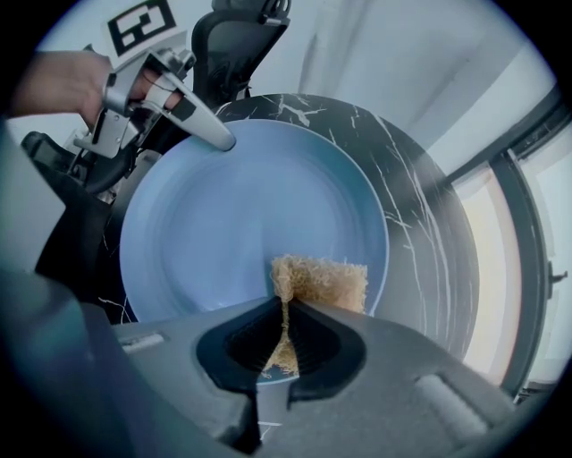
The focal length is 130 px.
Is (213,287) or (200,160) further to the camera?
(200,160)

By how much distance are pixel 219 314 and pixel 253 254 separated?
0.202 ft

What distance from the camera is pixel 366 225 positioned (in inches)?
4.93

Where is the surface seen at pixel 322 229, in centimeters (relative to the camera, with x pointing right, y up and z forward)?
(3.5, 0.0, 13.3)

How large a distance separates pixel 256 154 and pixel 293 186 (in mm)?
63

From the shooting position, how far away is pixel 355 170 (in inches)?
5.03

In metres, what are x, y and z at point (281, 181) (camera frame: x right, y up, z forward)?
(-0.007, 0.054, 0.144)

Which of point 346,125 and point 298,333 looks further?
point 346,125

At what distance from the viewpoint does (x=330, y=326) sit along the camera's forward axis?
0.062 m

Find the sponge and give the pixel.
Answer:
(326, 281)

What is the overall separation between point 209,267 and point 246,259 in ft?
0.120

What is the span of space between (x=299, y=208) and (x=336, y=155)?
0.240ft

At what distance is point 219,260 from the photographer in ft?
0.385

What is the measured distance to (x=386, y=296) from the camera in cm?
12.2

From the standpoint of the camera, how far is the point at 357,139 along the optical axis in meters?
0.195

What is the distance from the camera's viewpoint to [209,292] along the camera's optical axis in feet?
0.357

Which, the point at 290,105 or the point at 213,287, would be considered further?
the point at 290,105

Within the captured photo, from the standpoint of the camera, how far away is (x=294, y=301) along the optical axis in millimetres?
99
